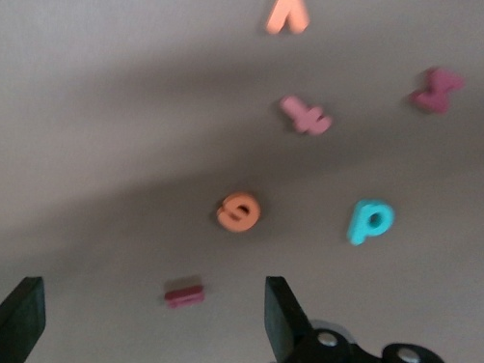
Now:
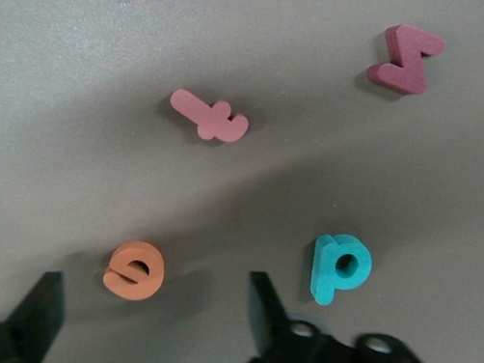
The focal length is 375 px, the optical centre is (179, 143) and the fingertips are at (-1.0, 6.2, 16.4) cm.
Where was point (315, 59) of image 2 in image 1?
[378, 84]
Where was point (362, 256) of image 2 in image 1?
[386, 215]
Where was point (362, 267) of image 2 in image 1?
[385, 222]
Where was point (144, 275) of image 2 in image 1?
[245, 215]
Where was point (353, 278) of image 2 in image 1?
[378, 228]
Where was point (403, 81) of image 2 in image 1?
[433, 105]
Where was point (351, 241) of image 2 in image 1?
[381, 205]
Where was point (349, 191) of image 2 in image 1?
[384, 172]
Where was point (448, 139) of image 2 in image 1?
[455, 144]
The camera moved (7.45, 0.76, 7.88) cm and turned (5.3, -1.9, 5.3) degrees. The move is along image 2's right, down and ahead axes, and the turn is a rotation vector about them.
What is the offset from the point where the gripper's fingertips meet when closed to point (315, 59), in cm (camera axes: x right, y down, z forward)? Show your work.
In image 1: (378, 84)
Lens distortion: small
With the camera's turn undone = (378, 84) rotated by (-5.3, 1.9, -5.3) degrees = (387, 100)
Shift in x = 387 − 315 = 72 px
Pixels from centre = 387 − 179 = 208 px
Depth = (focal length × move right − pixels from centre × move ahead) / shift = (375 × 7.45 − 208 × 7.88) / 72 = (2793.75 − 1639.04) / 72 = 1154.71 / 72 = 16.0 cm
Right of the camera = (x − centre x) × depth / focal length = (315 − 179) × 16.0 / 375 = 5.8 cm
Down from the camera = (y − centre y) × depth / focal length = (59 − 143) × 16.0 / 375 = -3.6 cm
Offset = (right, down, depth) − fingertips = (5.8, -3.6, 16.0) − (-1.0, 6.2, 16.4) = (6.8, -9.8, -0.4) cm
If I closed now, would that point be between the fingertips? no
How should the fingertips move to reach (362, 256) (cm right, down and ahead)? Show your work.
In image 1: (386, 215)
Lens distortion: small
With the camera's turn undone = (386, 215) rotated by (-5.3, 1.9, -5.3) degrees = (415, 232)
Shift in x = 415 − 362 = 53 px
Pixels from centre = 415 − 179 = 236 px
Depth = (focal length × move right − pixels from centre × move ahead) / shift = (375 × 7.45 − 236 × 7.88) / 53 = (2793.75 − 1859.68) / 53 = 934.07 / 53 = 17.6 cm
Right of the camera = (x − centre x) × depth / focal length = (362 − 179) × 17.6 / 375 = 8.6 cm
Down from the camera = (y − centre y) × depth / focal length = (256 − 143) × 17.6 / 375 = 5.3 cm
Offset = (right, down, depth) − fingertips = (8.6, 5.3, 17.6) − (-1.0, 6.2, 16.4) = (9.6, -0.9, 1.2) cm
If I closed now, would that point be between the fingertips? no
